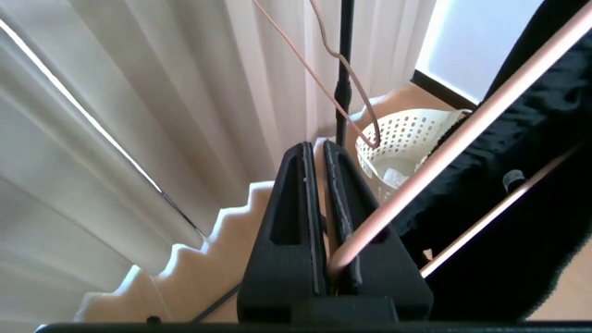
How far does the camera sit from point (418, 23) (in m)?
1.462

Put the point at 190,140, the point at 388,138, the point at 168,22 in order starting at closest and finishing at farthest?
the point at 168,22 < the point at 190,140 < the point at 388,138

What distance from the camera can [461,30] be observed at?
1.431m

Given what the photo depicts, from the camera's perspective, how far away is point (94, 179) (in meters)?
0.887

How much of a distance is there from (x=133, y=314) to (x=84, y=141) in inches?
31.55

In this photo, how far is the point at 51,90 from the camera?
0.658 meters

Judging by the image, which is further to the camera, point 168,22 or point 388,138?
point 388,138

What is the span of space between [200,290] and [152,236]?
301 millimetres

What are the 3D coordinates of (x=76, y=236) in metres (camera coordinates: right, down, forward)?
(-0.714, 0.217, 0.970)

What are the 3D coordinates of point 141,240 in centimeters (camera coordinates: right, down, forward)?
(-60.7, 27.8, 117.7)

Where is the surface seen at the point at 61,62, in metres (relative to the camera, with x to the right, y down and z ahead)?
(-0.501, -0.229, 0.636)

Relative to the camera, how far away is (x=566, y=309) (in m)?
1.082

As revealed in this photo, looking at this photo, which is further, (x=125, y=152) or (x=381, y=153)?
(x=381, y=153)

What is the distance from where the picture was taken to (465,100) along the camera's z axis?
5.307ft

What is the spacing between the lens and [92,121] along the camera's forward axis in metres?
0.774

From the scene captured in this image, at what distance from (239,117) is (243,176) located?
337 mm

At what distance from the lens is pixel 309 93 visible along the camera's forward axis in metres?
1.316

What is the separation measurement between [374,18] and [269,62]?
51.3 centimetres

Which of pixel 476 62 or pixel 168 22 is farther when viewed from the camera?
pixel 476 62

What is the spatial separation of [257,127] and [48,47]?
0.728 m

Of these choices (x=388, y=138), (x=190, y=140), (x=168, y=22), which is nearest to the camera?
(x=168, y=22)

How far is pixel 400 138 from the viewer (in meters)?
1.397

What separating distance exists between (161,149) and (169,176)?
13.2cm
